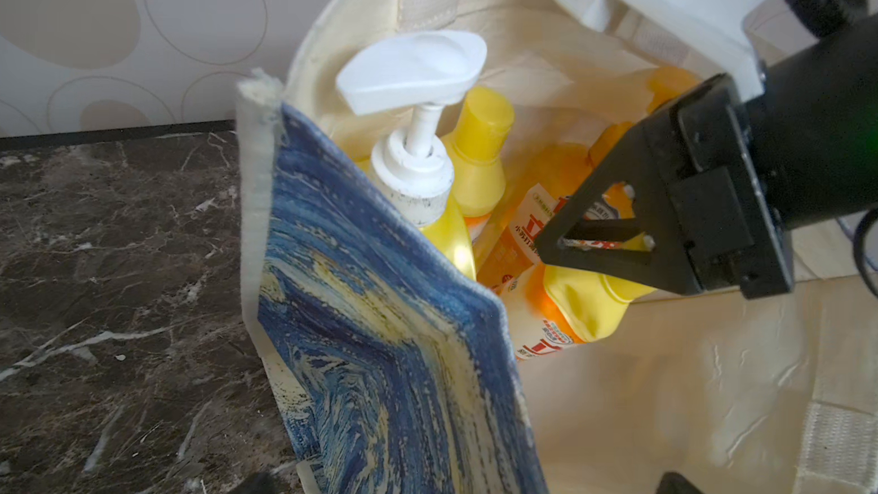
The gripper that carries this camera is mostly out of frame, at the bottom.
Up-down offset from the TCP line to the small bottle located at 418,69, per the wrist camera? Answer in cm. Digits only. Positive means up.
+8.9
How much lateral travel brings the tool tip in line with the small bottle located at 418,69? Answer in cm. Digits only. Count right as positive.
-1.4
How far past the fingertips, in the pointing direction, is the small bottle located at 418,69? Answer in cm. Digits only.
6.8
